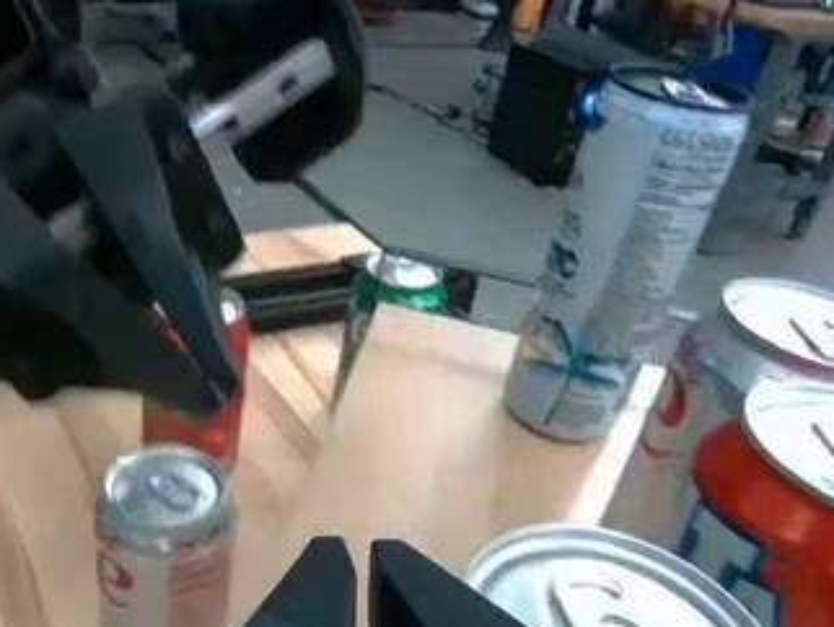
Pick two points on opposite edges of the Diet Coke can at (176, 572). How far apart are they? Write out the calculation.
Physical span ≈ 5.9 cm
Edges: (97, 572), (229, 572)
Span in pixels = 229 - 97 = 132 px
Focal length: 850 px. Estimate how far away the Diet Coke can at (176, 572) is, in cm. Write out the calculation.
Distance = focal length · physical span / span in pixels = 850 · 5.9 / 132 = 38.0 cm
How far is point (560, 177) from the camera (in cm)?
349.1
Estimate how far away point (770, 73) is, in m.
3.012
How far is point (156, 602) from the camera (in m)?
0.375
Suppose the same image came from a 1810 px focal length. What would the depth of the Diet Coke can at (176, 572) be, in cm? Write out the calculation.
Distance = focal length · physical span / span in pixels = 1810 · 5.9 / 132 = 80.9 cm
